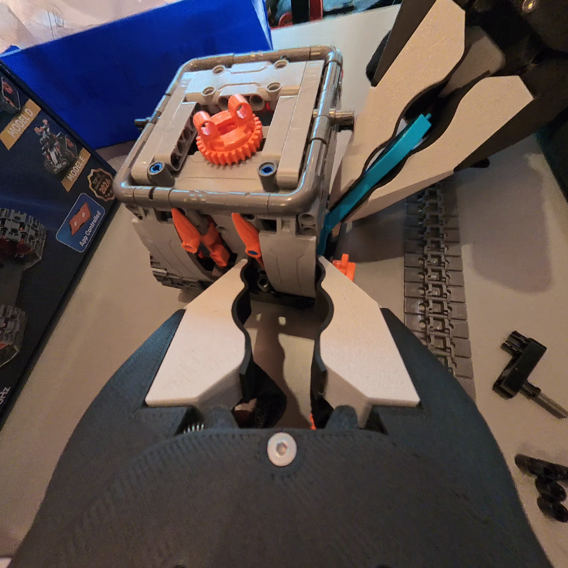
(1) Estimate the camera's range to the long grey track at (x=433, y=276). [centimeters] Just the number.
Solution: 17.2
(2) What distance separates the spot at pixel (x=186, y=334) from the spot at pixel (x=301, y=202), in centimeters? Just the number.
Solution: 6.2
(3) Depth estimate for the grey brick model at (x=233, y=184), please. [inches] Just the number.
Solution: 3.8
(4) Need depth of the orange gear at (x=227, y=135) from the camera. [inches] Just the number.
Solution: 3.9
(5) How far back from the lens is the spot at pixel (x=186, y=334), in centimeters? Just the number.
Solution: 8.2
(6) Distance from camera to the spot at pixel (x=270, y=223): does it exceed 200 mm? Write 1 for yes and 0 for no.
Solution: 0
